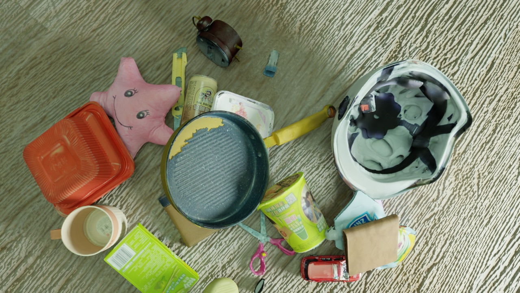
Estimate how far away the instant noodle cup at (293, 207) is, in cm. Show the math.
Edge pixels: (276, 183), (310, 250)
True size across the line of sight ≈ 14.2 cm
Size in pixels = √((310 − 276)² + (250 − 183)²) = 75 px
Focal length ≈ 370 px
Depth = focal length × true size ÷ size in pixels = 370 × 14.2 ÷ 75 = 70.1 cm
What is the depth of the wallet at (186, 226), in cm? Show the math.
Edge pixels: (158, 198), (213, 233)
True size across the line of sight ≈ 12.7 cm
Size in pixels = √((213 − 158)² + (233 − 198)²) = 65 px
Depth = focal length × true size ÷ size in pixels = 370 × 12.7 ÷ 65 = 72.3 cm
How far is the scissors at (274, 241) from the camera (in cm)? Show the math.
Edge pixels: (237, 224), (265, 267)
True size across the line of sight ≈ 10.1 cm
Size in pixels = √((265 − 237)² + (267 − 224)²) = 51 px
Depth = focal length × true size ÷ size in pixels = 370 × 10.1 ÷ 51 = 73.3 cm
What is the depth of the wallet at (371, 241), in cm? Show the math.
Edge pixels: (345, 253), (398, 237)
True size across the line of sight ≈ 10.0 cm
Size in pixels = √((398 − 345)² + (253 − 237)²) = 55 px
Depth = focal length × true size ÷ size in pixels = 370 × 10.0 ÷ 55 = 67.3 cm
